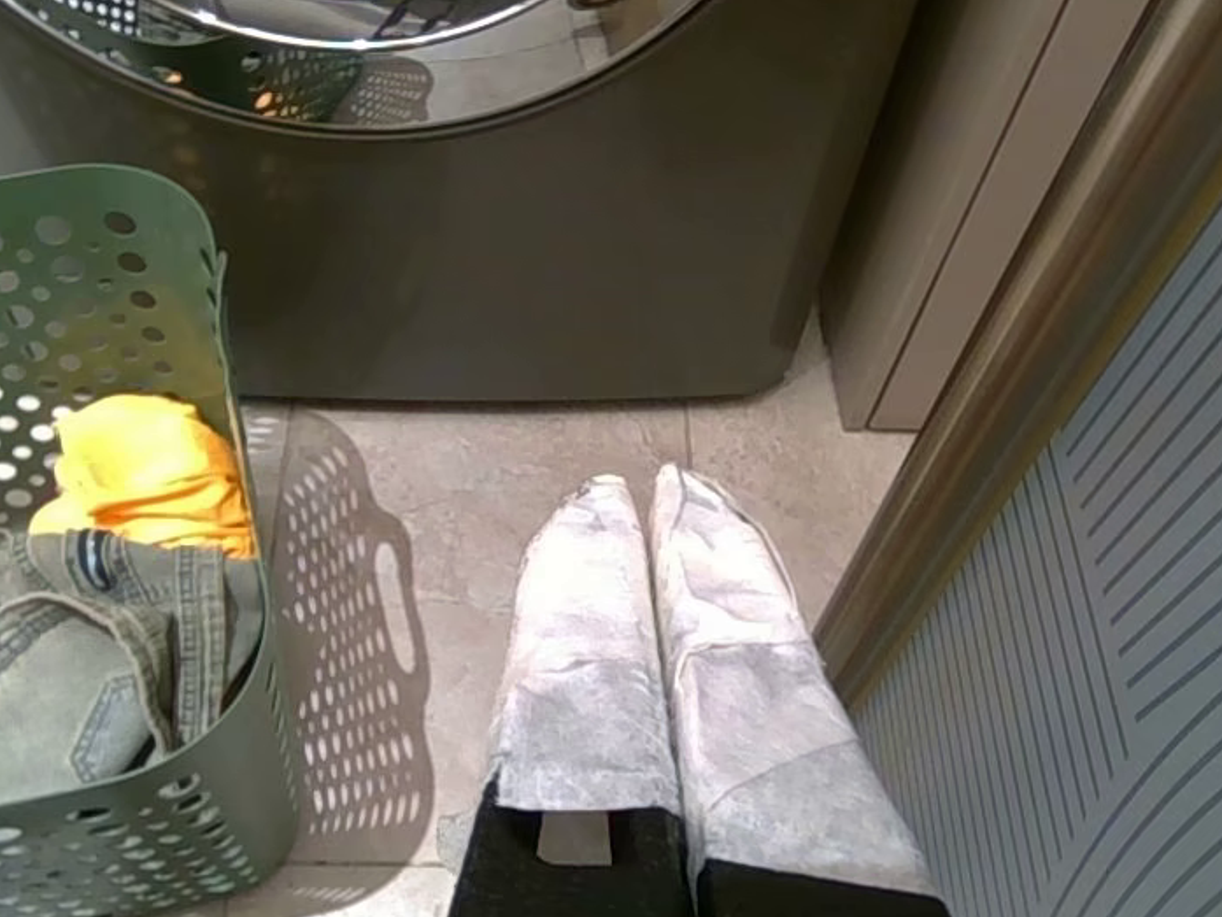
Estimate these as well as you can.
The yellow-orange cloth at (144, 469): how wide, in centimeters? 12 cm
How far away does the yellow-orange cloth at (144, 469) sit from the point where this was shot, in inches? 30 in
